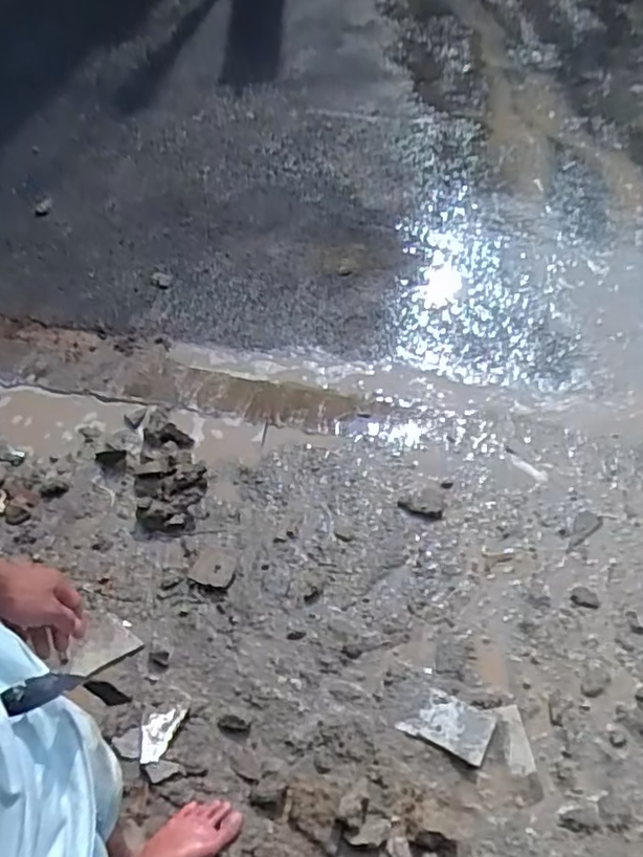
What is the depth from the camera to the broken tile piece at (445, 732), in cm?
131.1
